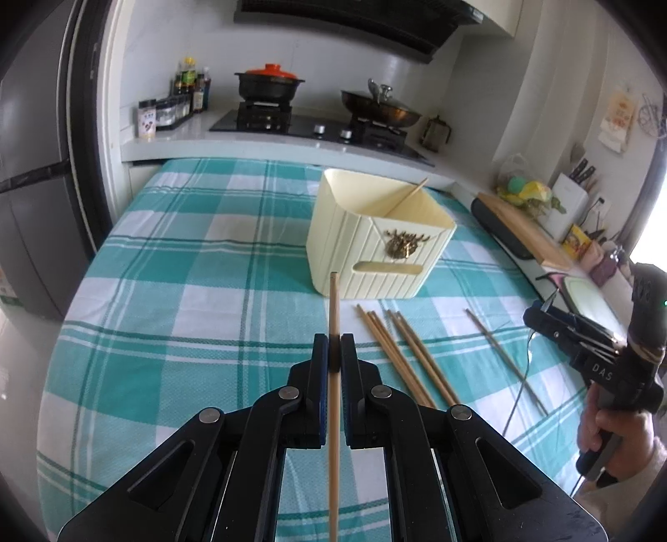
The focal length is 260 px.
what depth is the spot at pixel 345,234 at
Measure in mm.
263
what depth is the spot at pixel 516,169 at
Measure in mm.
752
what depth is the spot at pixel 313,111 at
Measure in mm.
1013
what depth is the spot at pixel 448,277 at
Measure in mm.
427
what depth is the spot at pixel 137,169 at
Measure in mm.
522
